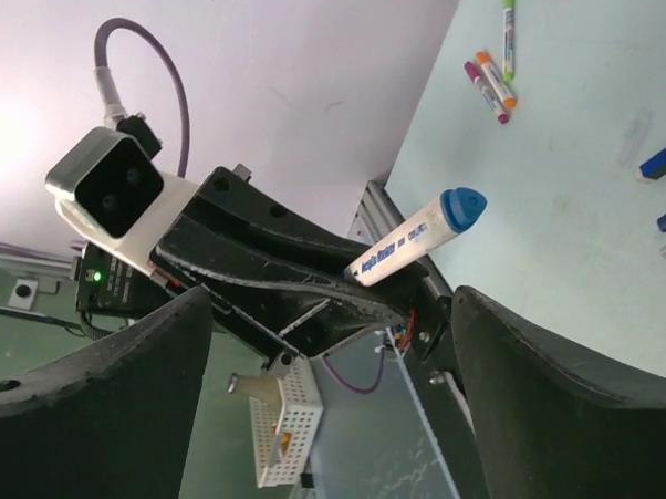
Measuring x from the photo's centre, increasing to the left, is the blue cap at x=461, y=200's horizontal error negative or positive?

negative

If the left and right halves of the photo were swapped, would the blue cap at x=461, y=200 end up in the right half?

no

